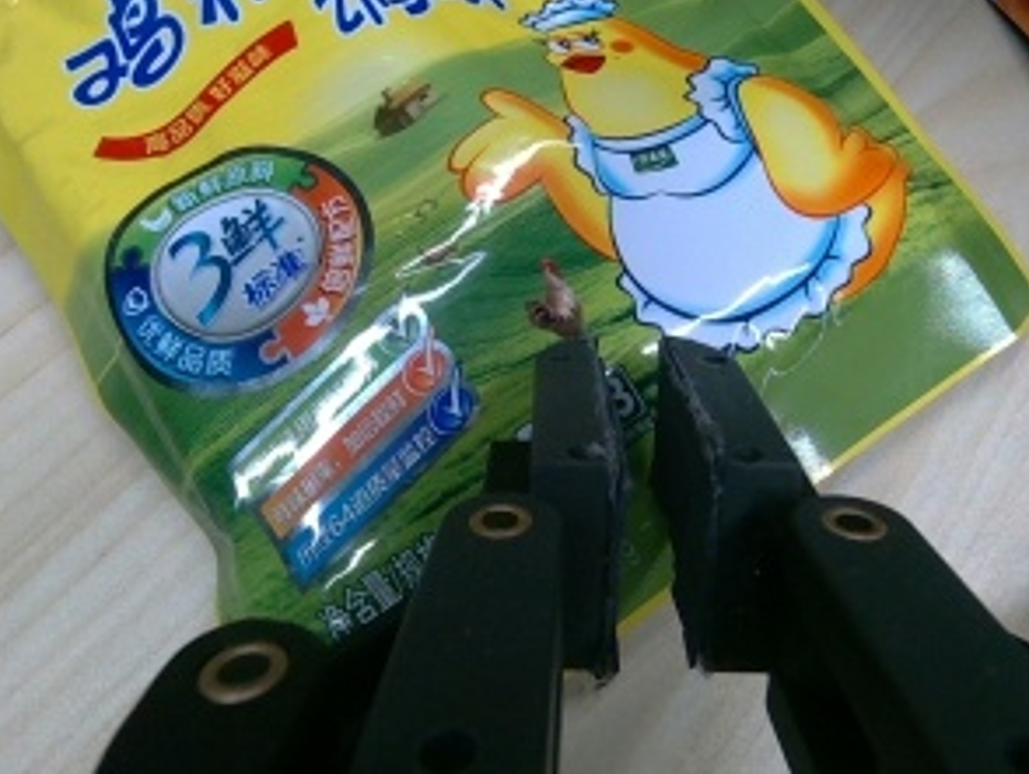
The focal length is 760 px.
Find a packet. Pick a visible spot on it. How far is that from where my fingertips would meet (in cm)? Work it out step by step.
Where the fingertips would meet: pixel (628, 404), depth ≈ 11.4 cm
Packet: pixel (355, 159), depth ≈ 11.5 cm
Ahead = object depth − fingertip depth = 11.5 − 11.4 = 0.1 cm
Right of the fingertips ≈ -4.1 cm
Down from the fingertips ≈ -3.7 cm
Distance = √(ahead² + right² + down²) = √(0.1² + (-4.1)² + (-3.7)²) = 5.5 cm
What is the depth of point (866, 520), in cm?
7.0
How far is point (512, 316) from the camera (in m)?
0.10
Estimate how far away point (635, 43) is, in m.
0.14
